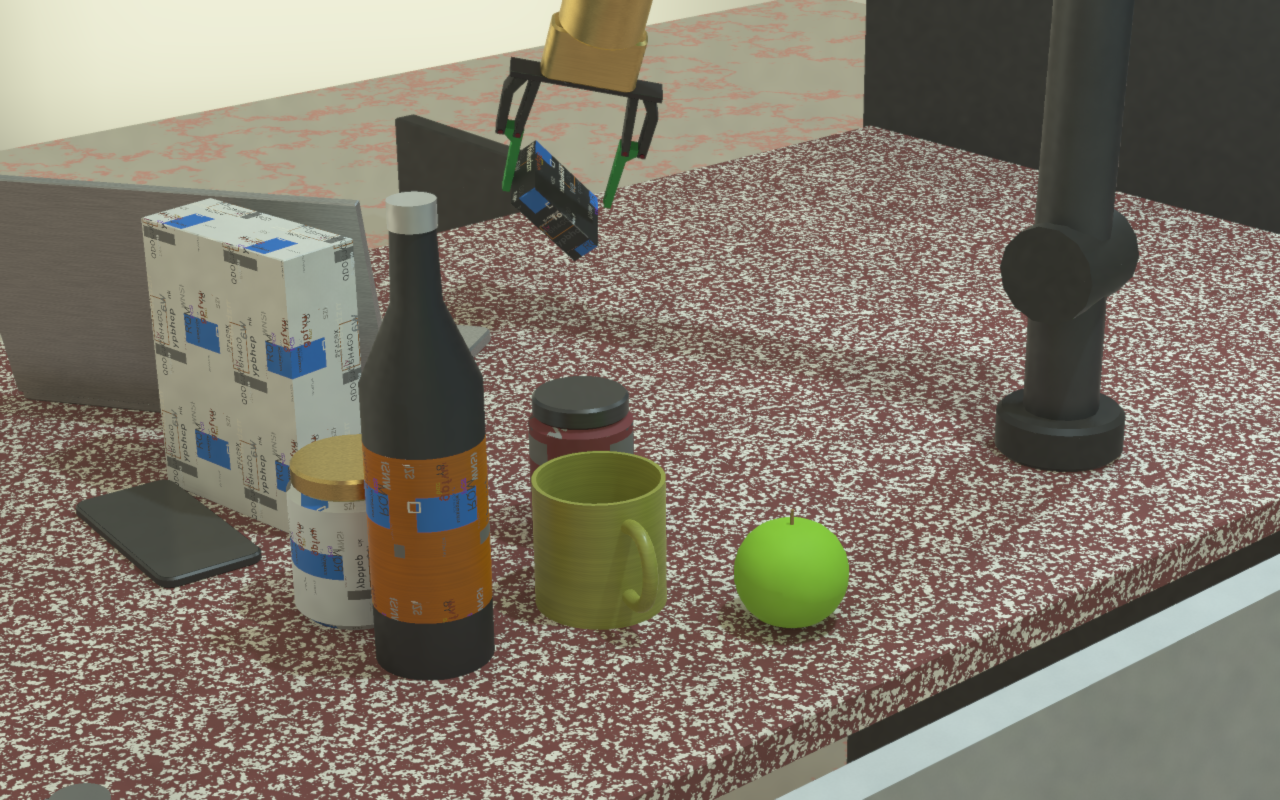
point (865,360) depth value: 188 cm
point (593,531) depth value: 140 cm
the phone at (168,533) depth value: 156 cm
